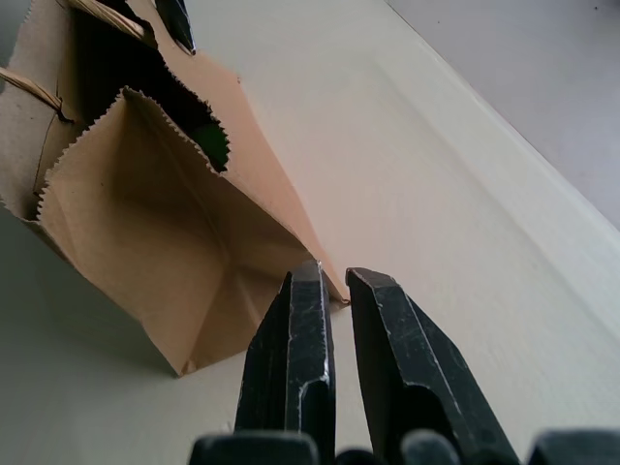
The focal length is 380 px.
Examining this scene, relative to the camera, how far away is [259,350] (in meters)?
0.066

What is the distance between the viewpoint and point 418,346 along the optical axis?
0.065m

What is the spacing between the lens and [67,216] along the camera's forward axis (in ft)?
0.325

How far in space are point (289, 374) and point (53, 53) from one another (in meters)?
0.125

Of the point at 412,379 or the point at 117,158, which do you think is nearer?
the point at 412,379

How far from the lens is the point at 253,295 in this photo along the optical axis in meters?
0.157

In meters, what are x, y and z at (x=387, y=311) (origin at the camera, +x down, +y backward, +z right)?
(0.015, -0.072, 0.015)

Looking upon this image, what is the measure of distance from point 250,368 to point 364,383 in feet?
0.087

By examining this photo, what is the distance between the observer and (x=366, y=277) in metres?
0.085

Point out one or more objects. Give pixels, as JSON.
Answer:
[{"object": "lime-green plush toy", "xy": [216, 146]}]

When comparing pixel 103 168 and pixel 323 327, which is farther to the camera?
pixel 103 168

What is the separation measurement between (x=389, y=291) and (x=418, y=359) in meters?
0.017

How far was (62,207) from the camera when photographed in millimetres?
98

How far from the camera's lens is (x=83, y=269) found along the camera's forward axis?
104 millimetres

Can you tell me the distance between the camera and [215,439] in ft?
0.172

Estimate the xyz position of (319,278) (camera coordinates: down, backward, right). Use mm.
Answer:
(10, -82, 3)

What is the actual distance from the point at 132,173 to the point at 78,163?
2.0 cm

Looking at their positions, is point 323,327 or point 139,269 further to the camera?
point 139,269
